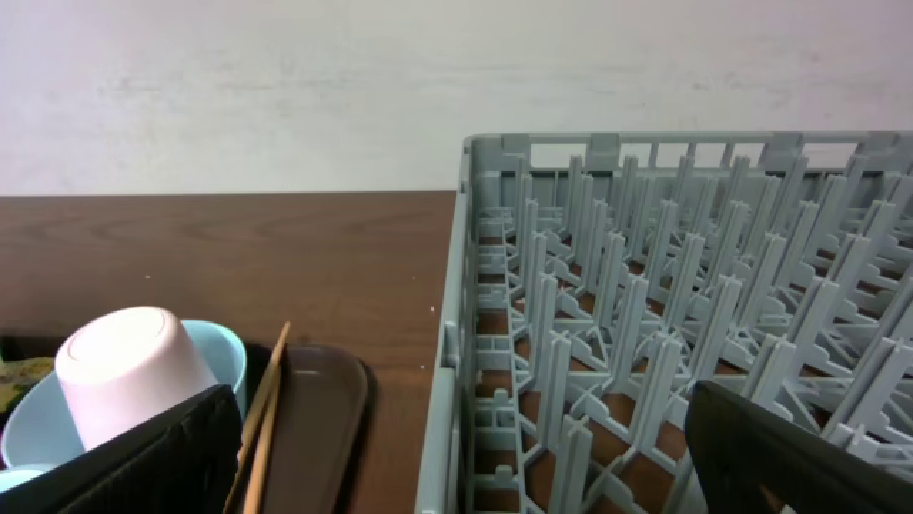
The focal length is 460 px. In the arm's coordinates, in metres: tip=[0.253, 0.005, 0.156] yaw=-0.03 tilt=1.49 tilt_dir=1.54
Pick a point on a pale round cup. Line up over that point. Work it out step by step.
Pale round cup: pixel (131, 369)
Going straight down, the gripper lands: below the image
Offset right in the image: about -0.162 m
Offset up in the image: about 0.103 m
Image right, in the arm's axes = (cos(yaw), sin(yaw)) = (cos(-0.03), sin(-0.03)) = (1.000, -0.030)
Image up, in the arm's axes = (-sin(yaw), cos(yaw)) = (0.030, 1.000)
Move = offset right * image right + offset up * image up = -0.162 * (1.000, -0.030) + 0.103 * (0.030, 1.000) = (-0.159, 0.108) m
Goal = tip + move = (0.253, 0.005) + (-0.159, 0.108) = (0.094, 0.113) m
Distance to move = sqrt((-0.159)^2 + 0.108^2) = 0.192 m
Already lined up (within 0.02 m)? 0.192 >= 0.02, so no
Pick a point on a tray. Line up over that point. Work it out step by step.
Tray: pixel (721, 287)
Going straight down, the gripper lands: below the image
Offset right in the image: about 0.152 m
Offset up in the image: about 0.160 m
Image right, in the arm's axes = (cos(yaw), sin(yaw)) = (cos(-0.03), sin(-0.03)) = (1.000, -0.030)
Image up, in the arm's axes = (-sin(yaw), cos(yaw)) = (0.030, 1.000)
Move = offset right * image right + offset up * image up = 0.152 * (1.000, -0.030) + 0.160 * (0.030, 1.000) = (0.157, 0.155) m
Goal = tip + move = (0.253, 0.005) + (0.157, 0.155) = (0.410, 0.160) m
Distance to move = sqrt(0.157^2 + 0.155^2) = 0.221 m
Already lined up (within 0.02 m)? 0.221 >= 0.02, so no
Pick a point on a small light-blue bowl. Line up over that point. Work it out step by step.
Small light-blue bowl: pixel (39, 441)
Going straight down, the gripper lands: below the image
Offset right in the image: about -0.233 m
Offset up in the image: about 0.103 m
Image right, in the arm's axes = (cos(yaw), sin(yaw)) = (cos(-0.03), sin(-0.03)) = (1.000, -0.030)
Image up, in the arm's axes = (-sin(yaw), cos(yaw)) = (0.030, 1.000)
Move = offset right * image right + offset up * image up = -0.233 * (1.000, -0.030) + 0.103 * (0.030, 1.000) = (-0.230, 0.110) m
Goal = tip + move = (0.253, 0.005) + (-0.230, 0.110) = (0.023, 0.115) m
Distance to move = sqrt((-0.230)^2 + 0.110^2) = 0.255 m
Already lined up (within 0.02 m)? 0.255 >= 0.02, so no
